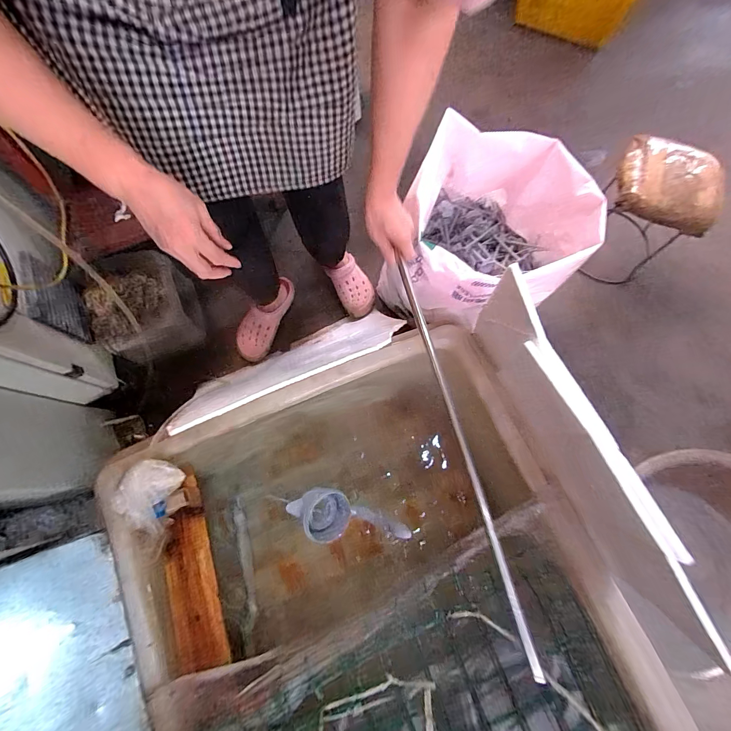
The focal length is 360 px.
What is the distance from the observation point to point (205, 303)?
3.433 ft

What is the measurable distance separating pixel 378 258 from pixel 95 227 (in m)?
0.757

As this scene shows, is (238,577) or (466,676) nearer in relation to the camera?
(466,676)

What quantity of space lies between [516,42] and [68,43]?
156.9 cm

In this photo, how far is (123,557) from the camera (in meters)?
0.650

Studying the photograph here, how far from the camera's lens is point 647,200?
881 millimetres

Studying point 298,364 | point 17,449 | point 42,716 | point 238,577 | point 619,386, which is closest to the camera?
point 42,716

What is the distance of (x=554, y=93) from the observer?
1.358 m

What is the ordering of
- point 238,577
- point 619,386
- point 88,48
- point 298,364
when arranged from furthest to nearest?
point 619,386, point 298,364, point 238,577, point 88,48

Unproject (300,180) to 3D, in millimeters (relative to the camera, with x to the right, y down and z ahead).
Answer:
(-109, -312, 601)

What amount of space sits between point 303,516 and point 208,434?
252mm

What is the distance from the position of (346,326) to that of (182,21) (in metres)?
0.684

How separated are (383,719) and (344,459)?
45.6 centimetres

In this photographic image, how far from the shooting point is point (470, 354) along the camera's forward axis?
2.501 feet

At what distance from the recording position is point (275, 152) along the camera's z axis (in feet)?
1.823

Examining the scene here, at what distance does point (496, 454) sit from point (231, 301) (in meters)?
0.854

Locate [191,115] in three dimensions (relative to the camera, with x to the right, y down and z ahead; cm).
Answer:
(-24.0, -34.5, 48.9)

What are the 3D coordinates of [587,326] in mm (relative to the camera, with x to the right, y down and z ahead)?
(723, -126, 1157)

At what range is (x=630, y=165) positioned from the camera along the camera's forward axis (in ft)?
2.905

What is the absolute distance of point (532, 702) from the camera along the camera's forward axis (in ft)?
2.013

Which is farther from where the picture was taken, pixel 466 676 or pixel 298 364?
pixel 298 364

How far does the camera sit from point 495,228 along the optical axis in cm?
82.2
